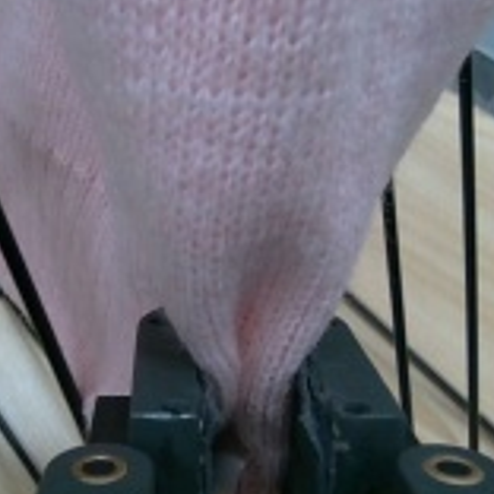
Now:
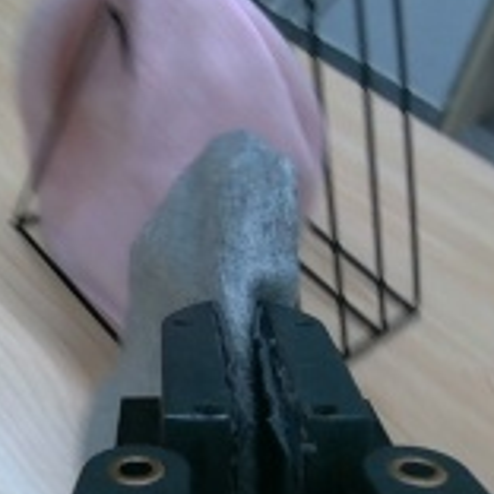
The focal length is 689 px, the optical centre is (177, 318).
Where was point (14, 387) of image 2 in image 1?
out of view
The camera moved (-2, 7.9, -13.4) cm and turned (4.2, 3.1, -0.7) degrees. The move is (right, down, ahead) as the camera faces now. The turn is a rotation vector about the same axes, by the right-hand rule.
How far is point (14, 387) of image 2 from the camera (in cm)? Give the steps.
Match in image 1: out of view, so can't triangulate
Depth by eye ≈ 34.7 cm
